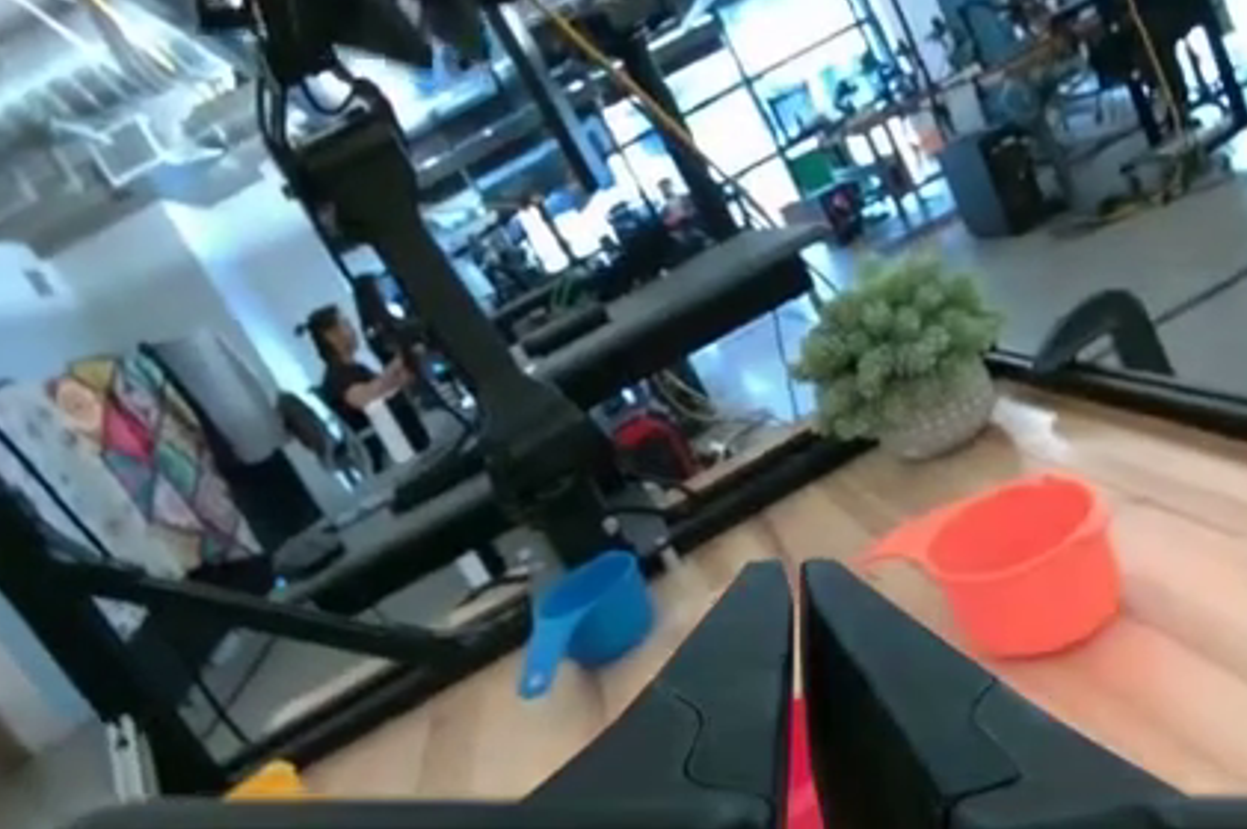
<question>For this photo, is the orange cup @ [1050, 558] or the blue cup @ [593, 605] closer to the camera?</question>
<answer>orange cup</answer>
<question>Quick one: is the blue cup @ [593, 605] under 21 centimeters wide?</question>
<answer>Yes</answer>
